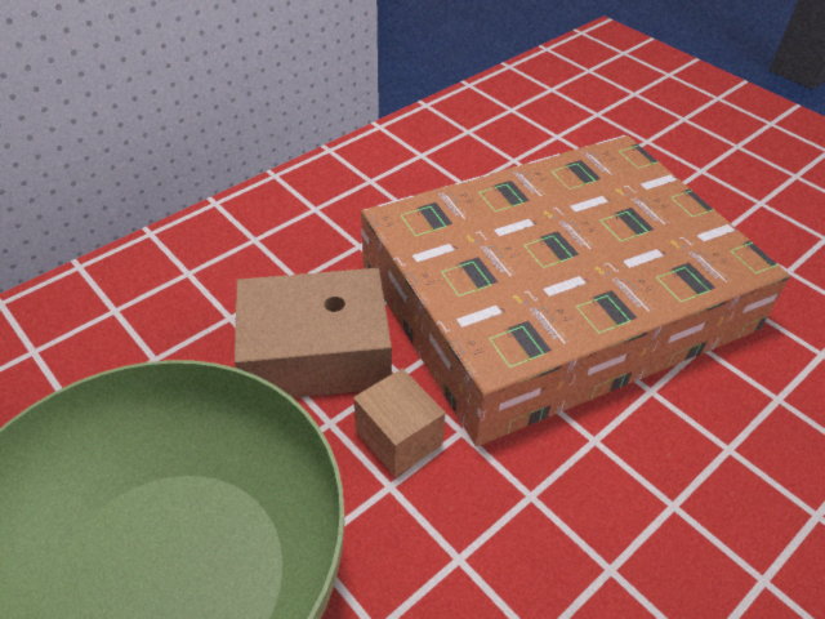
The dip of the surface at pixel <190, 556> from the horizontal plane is 0 degrees.
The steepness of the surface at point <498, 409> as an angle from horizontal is 90 degrees.
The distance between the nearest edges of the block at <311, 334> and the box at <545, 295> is 0.5 centimeters.
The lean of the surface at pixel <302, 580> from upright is 45 degrees.
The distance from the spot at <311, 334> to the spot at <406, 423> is 6.9 centimeters.
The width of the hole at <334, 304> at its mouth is 1.1 centimeters.
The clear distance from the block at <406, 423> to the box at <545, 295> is 1.4 centimeters.
